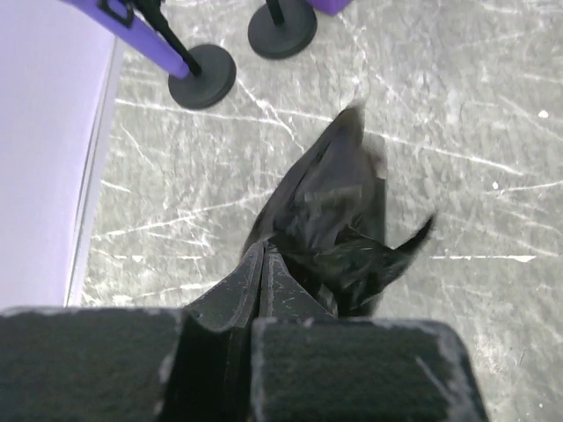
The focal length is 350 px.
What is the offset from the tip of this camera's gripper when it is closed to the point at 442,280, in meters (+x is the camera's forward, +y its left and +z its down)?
(0.246, -0.192, 0.059)

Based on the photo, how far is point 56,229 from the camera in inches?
21.25

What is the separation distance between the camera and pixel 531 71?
42.7 cm

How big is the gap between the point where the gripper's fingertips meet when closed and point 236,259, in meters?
0.325

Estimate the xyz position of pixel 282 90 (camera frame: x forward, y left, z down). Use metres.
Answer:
(0.514, -0.004, -0.183)

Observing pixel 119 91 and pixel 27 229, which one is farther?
pixel 119 91

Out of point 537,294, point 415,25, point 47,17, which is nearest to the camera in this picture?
point 537,294

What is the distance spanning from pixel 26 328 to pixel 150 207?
0.520 meters

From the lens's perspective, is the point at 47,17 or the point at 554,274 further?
the point at 47,17

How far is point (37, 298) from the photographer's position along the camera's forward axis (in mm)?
500

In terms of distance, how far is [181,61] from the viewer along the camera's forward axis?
0.488 meters

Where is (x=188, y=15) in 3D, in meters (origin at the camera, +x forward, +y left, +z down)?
(0.603, 0.162, -0.350)

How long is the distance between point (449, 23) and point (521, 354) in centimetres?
42.8

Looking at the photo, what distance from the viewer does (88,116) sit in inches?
23.81

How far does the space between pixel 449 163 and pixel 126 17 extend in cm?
41.4

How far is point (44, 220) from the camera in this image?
1.703ft

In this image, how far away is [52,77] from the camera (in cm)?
53.1

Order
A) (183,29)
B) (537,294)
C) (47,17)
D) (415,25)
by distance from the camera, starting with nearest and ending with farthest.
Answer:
(537,294) → (415,25) → (47,17) → (183,29)

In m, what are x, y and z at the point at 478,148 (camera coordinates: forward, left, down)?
(0.420, -0.245, -0.080)

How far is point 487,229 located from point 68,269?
1.960 feet

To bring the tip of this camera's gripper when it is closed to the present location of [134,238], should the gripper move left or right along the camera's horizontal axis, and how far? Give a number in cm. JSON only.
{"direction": "left", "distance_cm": 21.4}

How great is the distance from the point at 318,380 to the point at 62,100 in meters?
0.661

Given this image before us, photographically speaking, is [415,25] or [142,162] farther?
[142,162]

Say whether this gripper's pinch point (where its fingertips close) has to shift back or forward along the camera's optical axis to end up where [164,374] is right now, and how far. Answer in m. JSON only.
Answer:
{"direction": "back", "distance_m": 0.116}

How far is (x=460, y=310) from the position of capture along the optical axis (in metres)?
0.382

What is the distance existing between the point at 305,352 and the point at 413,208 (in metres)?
0.423

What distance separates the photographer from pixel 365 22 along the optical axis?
0.506m
